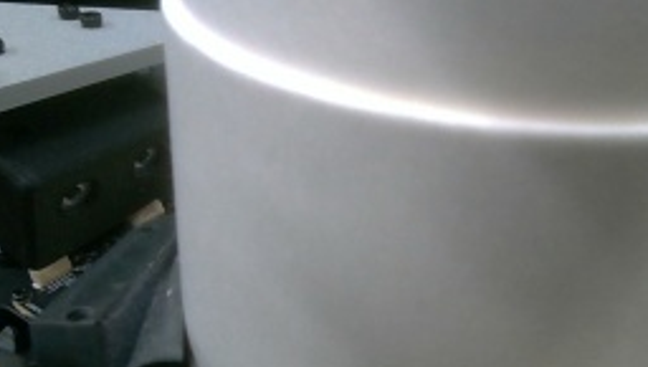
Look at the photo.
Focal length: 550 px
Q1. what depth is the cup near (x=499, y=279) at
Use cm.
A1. 4.4cm.

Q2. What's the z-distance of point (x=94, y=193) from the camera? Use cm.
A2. 13.7cm.

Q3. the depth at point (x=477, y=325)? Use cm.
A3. 4.6cm.

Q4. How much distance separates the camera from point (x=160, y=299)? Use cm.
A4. 7.7cm.

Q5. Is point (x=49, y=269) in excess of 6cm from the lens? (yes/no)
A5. Yes.

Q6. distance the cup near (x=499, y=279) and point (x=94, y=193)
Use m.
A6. 0.116m.

